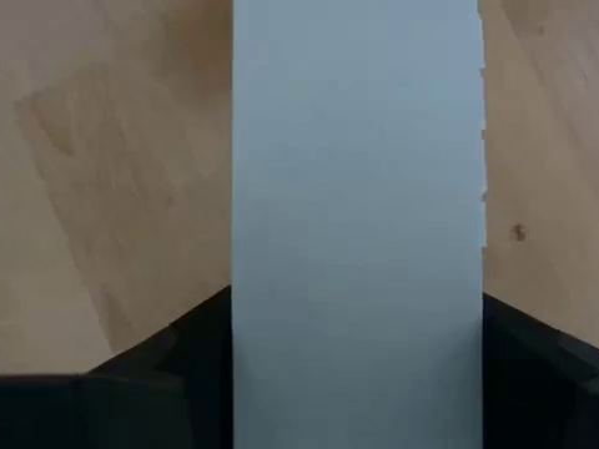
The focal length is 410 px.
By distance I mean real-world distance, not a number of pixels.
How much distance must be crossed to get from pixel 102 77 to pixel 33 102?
0.097 ft

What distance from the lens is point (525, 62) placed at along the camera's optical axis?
137mm

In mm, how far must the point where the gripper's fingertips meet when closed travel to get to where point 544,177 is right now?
82

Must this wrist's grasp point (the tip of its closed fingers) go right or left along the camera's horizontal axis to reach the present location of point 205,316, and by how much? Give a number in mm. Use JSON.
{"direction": "left", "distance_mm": 33}

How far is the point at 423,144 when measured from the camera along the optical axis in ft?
0.26

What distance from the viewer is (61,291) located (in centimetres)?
15.3

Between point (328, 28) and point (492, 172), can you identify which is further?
point (492, 172)

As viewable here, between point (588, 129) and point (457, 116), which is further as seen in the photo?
point (588, 129)

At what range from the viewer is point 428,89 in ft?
0.26

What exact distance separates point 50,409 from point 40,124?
15.5 centimetres

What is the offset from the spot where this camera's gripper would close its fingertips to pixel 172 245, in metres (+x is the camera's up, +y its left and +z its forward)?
(0.011, 0.060, 0.040)

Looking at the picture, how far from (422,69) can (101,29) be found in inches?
5.28

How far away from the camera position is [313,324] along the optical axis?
78 mm

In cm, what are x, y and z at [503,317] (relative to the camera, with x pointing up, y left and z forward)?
(-1.8, -4.0, 7.8)

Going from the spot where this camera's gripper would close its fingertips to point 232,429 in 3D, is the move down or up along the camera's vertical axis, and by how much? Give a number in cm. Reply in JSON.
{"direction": "down", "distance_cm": 2.1}

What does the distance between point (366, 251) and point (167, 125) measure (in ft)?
0.34

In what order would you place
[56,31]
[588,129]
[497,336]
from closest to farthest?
1. [497,336]
2. [588,129]
3. [56,31]

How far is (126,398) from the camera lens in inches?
1.79

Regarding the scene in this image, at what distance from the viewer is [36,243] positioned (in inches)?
6.11

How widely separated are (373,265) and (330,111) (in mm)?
32

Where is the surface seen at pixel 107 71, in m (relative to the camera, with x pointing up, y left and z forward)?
(0.058, 0.073, 0.156)

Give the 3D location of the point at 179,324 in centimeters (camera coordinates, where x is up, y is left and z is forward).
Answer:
(-1.9, 2.3, 7.7)

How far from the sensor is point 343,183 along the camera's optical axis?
8.0 centimetres

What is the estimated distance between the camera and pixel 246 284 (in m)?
0.08

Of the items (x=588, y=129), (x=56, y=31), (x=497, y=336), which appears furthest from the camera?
(x=56, y=31)

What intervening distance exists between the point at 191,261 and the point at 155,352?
0.08m

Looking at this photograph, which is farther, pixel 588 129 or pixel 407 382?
pixel 588 129
